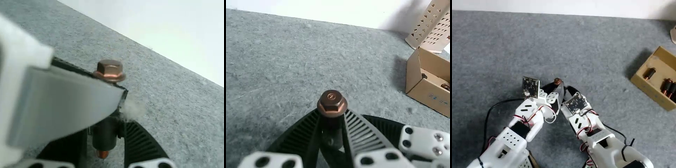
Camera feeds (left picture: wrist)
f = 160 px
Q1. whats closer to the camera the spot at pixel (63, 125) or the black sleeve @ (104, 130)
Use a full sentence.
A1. Out of the spot at pixel (63, 125) and the black sleeve @ (104, 130), closest to the camera is the spot at pixel (63, 125).

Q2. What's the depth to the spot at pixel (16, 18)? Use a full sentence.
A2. The estimated depth of the spot at pixel (16, 18) from the camera is 365 millimetres.

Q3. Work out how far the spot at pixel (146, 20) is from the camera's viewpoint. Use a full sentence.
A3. The z-distance from the camera to the spot at pixel (146, 20) is 417 millimetres.

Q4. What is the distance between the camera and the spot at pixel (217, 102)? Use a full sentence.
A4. From the lens, the spot at pixel (217, 102) is about 328 millimetres away.

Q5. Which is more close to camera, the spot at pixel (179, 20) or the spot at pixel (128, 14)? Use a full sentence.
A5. Comparing how far the spot at pixel (179, 20) and the spot at pixel (128, 14) are from the camera, the nearer is the spot at pixel (179, 20).

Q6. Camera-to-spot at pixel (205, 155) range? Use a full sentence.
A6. Measured from the camera, the spot at pixel (205, 155) is 217 millimetres away.

